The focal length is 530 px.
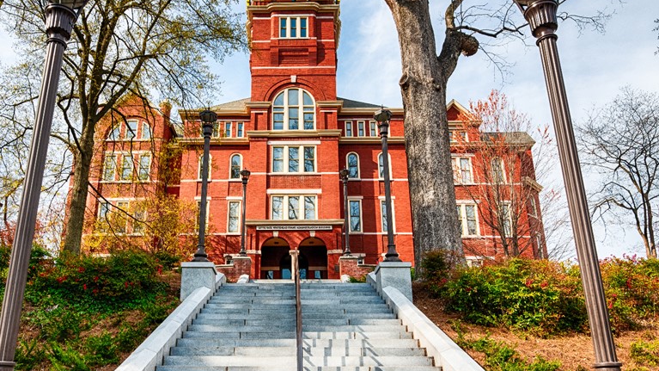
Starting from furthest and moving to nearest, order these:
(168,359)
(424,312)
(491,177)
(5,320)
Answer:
(491,177), (424,312), (168,359), (5,320)

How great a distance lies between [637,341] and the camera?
847 cm

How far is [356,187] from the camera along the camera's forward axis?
35.4m

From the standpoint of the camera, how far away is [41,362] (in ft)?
24.5

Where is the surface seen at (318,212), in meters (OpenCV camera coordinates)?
(-0.71, 1.61, 32.00)

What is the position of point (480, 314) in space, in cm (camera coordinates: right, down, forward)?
(258, 221, 928)

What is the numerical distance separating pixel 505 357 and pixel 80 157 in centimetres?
1253

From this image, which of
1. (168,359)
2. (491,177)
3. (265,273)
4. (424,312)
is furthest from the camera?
(265,273)

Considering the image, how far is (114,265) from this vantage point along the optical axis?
34.5ft

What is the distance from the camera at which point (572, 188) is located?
4.80 m

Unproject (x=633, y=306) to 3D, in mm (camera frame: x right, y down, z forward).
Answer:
(5337, 2119, 9681)

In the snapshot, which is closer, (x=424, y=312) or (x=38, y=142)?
(x=38, y=142)

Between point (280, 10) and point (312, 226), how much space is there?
15.1 meters

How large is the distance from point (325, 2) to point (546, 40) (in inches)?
1306

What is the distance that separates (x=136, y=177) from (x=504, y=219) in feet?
58.3

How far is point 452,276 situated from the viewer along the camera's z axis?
1060cm

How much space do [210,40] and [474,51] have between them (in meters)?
8.03

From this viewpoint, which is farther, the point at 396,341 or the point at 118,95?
the point at 118,95

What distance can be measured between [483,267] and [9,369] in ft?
27.3

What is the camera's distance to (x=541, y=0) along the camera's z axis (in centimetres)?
548

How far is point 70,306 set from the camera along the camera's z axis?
31.3 feet

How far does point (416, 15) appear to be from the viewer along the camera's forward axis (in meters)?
13.4

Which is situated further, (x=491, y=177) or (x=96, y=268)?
(x=491, y=177)
